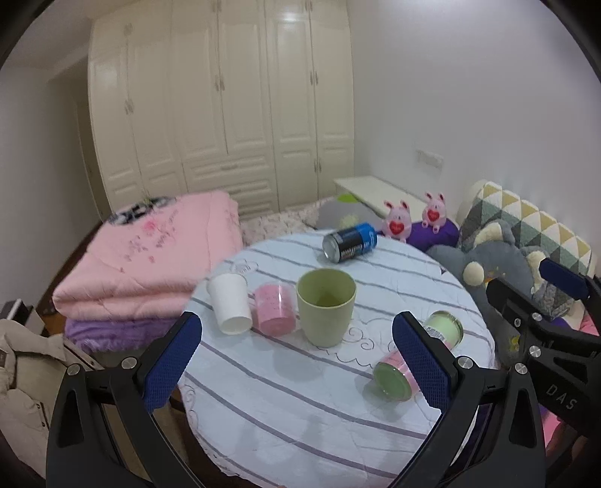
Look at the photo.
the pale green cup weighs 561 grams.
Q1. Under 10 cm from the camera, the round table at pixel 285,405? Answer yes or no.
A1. No

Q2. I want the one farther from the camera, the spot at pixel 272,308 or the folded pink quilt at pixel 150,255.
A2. The folded pink quilt

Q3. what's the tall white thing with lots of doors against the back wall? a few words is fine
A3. a built-in wardrobe

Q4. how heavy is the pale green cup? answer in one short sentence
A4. the pale green cup weighs 561 grams.

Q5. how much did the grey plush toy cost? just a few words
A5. can't tell from the photo

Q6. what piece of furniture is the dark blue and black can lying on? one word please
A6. table

